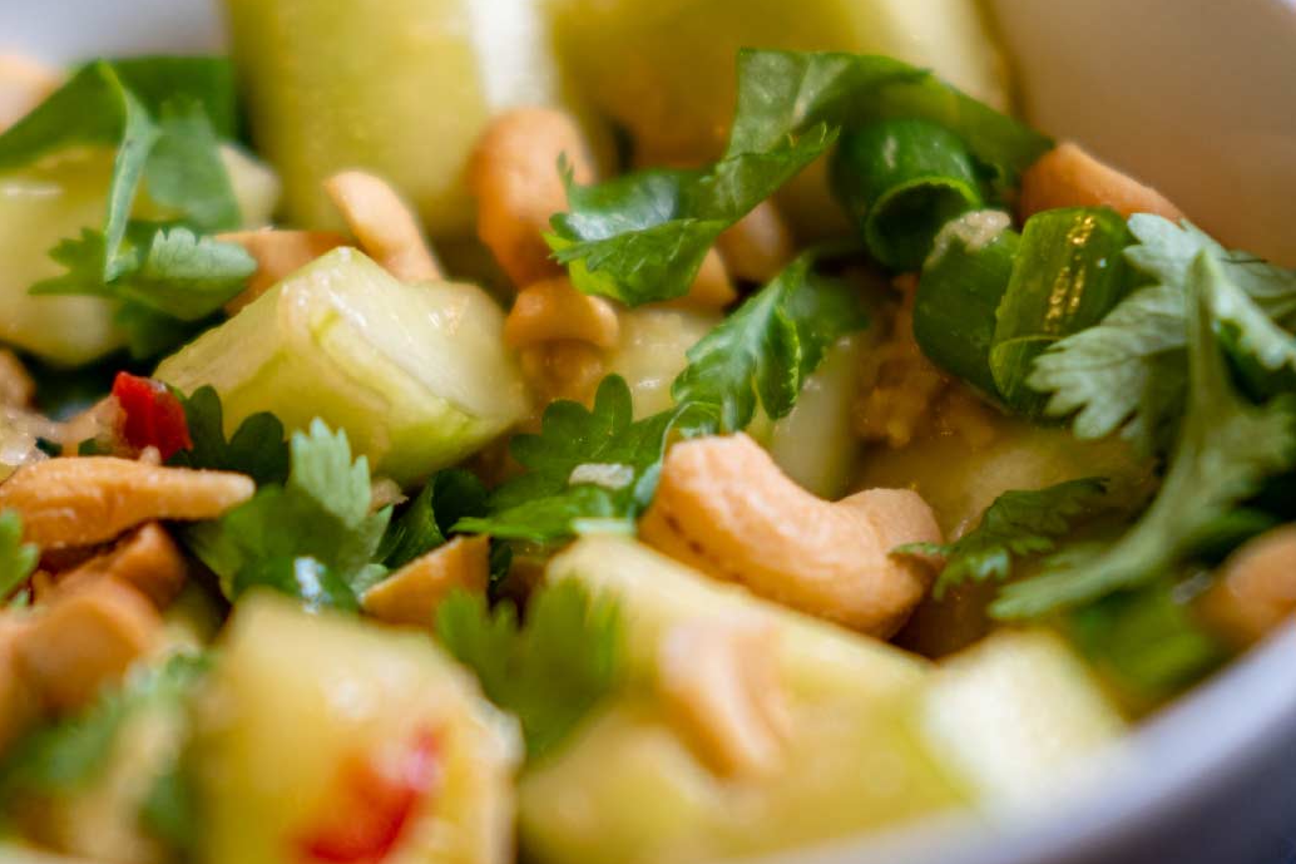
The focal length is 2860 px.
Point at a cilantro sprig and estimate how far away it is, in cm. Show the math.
Pixel: (761, 162)
Endpoints: (554, 252), (960, 90)
Apparent size = sqrt((960 - 554)^2 + (252 - 90)^2) = 437 px
Physical size ≈ 4.0 cm
Depth = focal length * physical size / apparent size = 2860 * 4.0 / 437 = 26.2 cm
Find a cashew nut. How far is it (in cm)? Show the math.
Pixel: (789, 536)
Endpoints: (657, 487), (928, 584)
Apparent size = sqrt((928 - 657)^2 + (584 - 487)^2) = 288 px
Physical size ≈ 2.3 cm
Depth = focal length * physical size / apparent size = 2860 * 2.3 / 288 = 22.8 cm
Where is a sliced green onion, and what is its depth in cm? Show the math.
Pixel: (1055, 291)
Endpoints: (1003, 400), (1103, 208)
Apparent size = sqrt((1103 - 1003)^2 + (400 - 208)^2) = 216 px
Physical size ≈ 1.8 cm
Depth = focal length * physical size / apparent size = 2860 * 1.8 / 216 = 23.8 cm
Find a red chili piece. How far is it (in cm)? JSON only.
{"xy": [375, 805], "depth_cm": 19.6}
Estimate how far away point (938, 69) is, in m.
0.269
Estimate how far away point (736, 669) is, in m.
0.206
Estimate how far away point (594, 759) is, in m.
0.208
